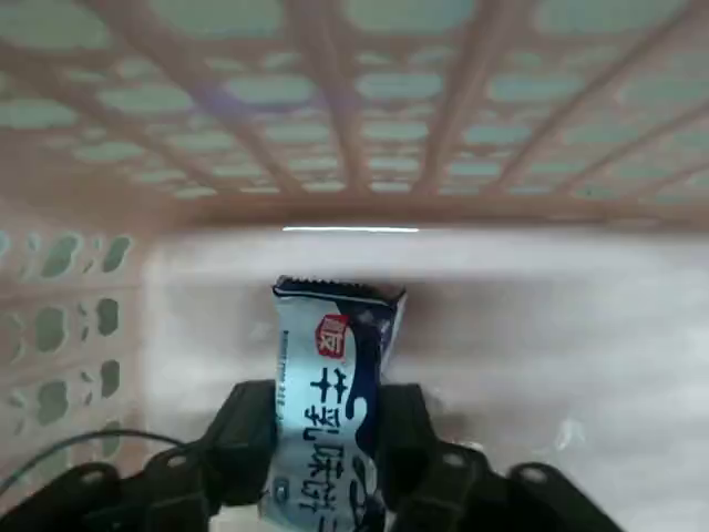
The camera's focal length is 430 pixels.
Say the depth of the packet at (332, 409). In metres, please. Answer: 0.148 m from the camera.
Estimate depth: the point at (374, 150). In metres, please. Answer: It's roughly 0.105 m from the lens.
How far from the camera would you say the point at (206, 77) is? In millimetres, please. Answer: 70 mm or so.
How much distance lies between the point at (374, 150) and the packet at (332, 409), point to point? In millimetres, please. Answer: It's about 90 mm.
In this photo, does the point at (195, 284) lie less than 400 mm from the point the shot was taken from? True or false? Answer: True.
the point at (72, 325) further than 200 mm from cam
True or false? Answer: False.
